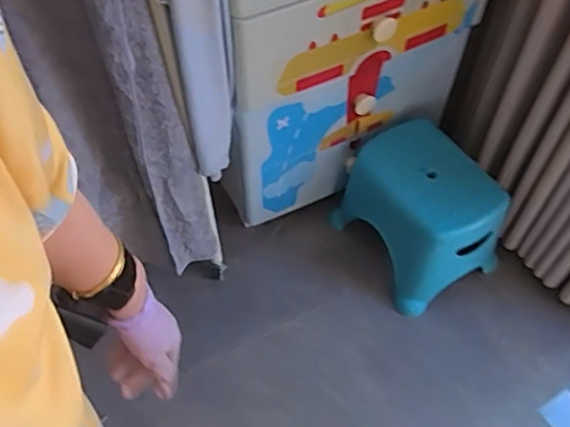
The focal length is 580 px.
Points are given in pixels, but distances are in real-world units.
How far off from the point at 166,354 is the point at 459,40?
3.535 ft

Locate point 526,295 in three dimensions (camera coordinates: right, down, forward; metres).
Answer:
(0.608, 0.208, 1.495)

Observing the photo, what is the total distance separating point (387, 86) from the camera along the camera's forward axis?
1362 millimetres

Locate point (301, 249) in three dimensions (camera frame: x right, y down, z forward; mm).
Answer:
(44, 99, 1608)

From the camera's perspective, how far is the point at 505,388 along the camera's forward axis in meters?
1.370

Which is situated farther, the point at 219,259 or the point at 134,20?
the point at 219,259

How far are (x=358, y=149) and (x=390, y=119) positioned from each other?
111 mm

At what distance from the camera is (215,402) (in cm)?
134.0

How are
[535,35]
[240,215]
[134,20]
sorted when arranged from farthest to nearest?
[240,215], [535,35], [134,20]

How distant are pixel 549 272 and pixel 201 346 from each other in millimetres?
895

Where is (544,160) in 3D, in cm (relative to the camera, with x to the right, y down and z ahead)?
(63.2, -13.0, 145.2)

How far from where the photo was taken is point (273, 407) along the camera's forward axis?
1315mm

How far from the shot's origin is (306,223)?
1.628 meters

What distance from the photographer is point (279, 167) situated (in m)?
1.423

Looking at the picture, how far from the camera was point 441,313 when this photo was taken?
1.503 meters

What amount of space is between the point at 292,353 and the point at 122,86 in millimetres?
854

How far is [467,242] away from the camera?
51.05 inches

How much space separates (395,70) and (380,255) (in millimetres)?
493

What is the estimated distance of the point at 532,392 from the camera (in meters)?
1.356

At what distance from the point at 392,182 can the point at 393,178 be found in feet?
0.037

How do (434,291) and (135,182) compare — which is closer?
(135,182)

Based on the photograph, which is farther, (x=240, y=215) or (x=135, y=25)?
(x=240, y=215)

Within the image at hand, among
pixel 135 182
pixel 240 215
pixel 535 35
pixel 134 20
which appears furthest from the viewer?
pixel 240 215
